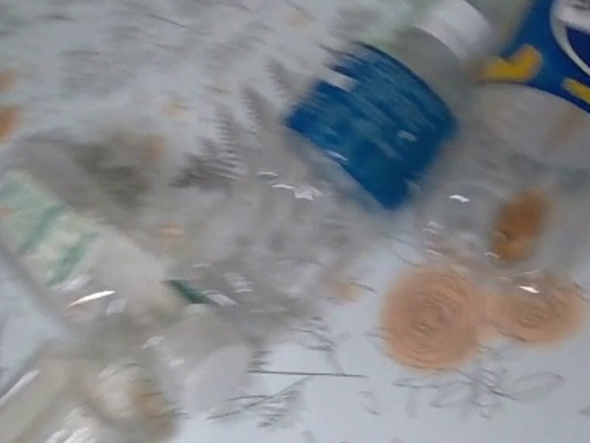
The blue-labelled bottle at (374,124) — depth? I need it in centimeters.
23 cm

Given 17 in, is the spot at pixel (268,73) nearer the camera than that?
Yes

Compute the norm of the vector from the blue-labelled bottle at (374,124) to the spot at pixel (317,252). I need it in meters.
0.08 m

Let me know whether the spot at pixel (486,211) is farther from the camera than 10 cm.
Yes

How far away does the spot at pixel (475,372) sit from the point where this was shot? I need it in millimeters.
242 mm

